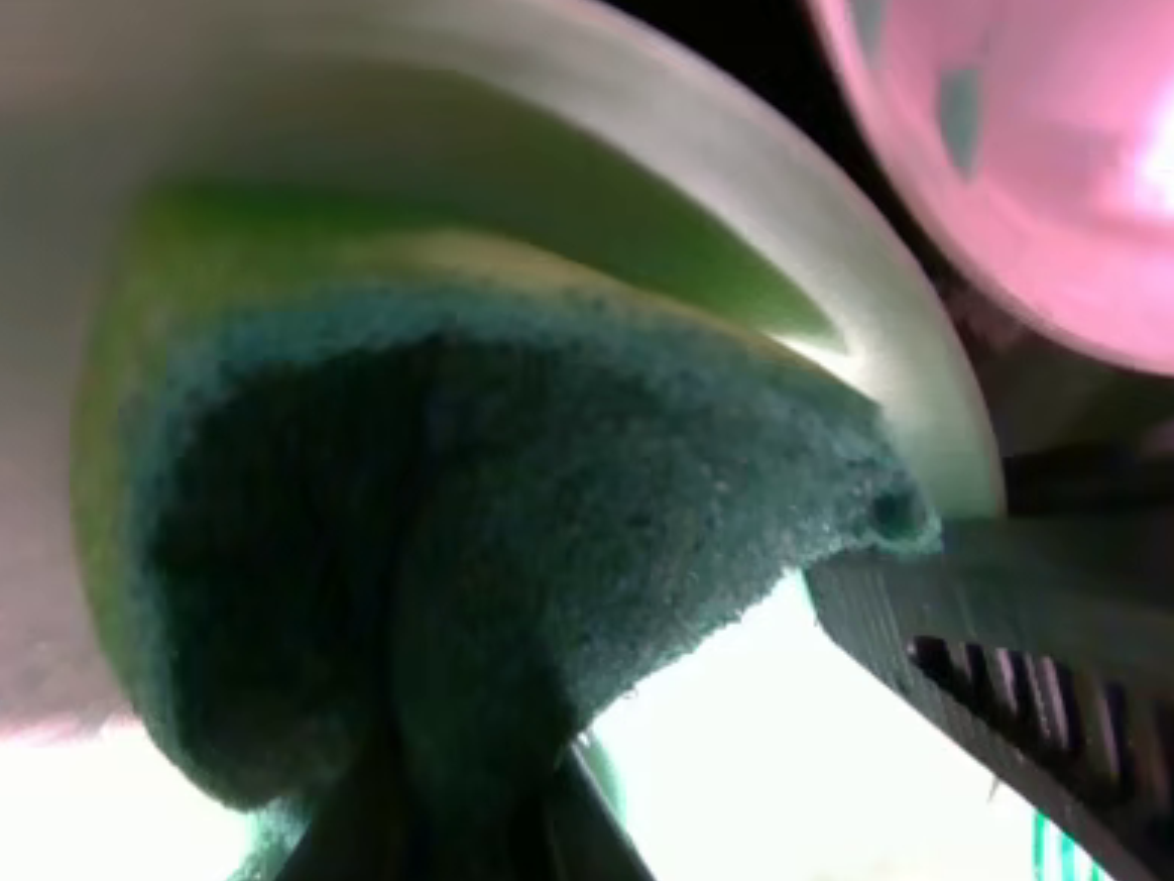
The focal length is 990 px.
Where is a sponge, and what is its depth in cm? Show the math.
Pixel: (452, 470)
Edges: (437, 840), (544, 256)
Apparent size = sqrt((544 - 437)**2 + (840 - 256)**2) = 594 px
Actual size ~ 4.8 cm
Distance from the camera = focal length * actual size / apparent size = 990 * 4.8 / 594 = 8.0 cm
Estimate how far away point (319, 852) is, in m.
0.067
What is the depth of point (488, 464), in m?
0.084
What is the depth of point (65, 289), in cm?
8.3
